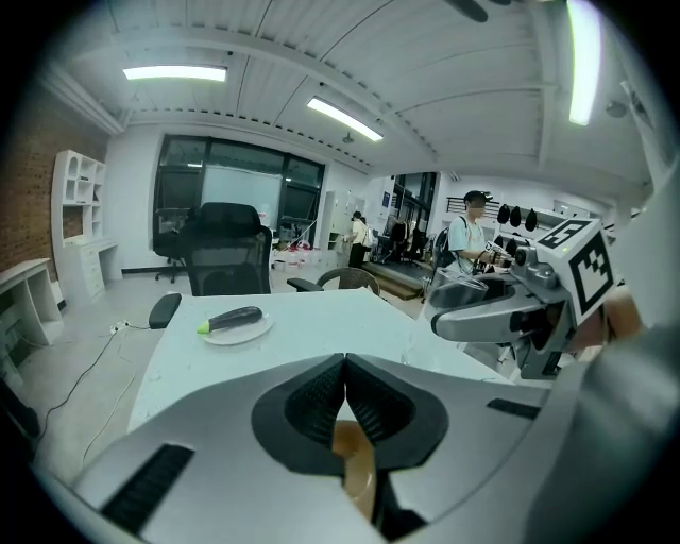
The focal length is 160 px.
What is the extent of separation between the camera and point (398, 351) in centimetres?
37.0

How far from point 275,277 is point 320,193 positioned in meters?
2.293

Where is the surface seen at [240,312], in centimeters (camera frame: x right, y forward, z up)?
(-24.8, 34.8, -9.2)

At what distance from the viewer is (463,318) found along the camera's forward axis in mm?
113

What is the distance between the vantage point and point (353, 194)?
11.173ft

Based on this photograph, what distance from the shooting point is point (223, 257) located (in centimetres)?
73.9

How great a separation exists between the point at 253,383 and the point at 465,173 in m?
7.810

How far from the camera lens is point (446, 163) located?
235.7 centimetres

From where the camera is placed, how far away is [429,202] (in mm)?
5426

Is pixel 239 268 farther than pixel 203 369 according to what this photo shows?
Yes

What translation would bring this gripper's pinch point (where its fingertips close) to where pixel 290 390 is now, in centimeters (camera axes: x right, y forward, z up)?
(-3.1, -5.1, 0.3)

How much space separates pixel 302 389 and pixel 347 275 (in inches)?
54.65

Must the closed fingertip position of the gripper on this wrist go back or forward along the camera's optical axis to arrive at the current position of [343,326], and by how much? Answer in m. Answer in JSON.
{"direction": "forward", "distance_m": 0.331}

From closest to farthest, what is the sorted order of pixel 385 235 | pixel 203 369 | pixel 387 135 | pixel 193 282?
pixel 203 369
pixel 193 282
pixel 387 135
pixel 385 235

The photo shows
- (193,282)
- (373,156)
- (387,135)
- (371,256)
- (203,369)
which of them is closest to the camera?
(203,369)

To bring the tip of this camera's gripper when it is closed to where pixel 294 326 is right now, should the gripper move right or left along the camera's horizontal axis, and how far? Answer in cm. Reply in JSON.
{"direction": "left", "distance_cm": 13.3}

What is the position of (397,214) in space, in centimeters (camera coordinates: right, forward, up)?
(185.4, 507.2, 206.3)

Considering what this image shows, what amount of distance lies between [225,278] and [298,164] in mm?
3546

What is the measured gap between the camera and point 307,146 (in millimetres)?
2781

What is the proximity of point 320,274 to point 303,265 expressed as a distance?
457 millimetres

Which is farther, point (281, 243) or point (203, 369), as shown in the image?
point (281, 243)

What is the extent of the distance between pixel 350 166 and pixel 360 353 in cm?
430.8

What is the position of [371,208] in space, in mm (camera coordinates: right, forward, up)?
(800, 4281, 1865)

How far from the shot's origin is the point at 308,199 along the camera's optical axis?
11.784ft

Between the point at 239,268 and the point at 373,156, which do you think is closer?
the point at 239,268

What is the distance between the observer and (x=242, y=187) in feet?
8.864

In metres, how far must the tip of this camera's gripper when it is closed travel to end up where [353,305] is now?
0.472
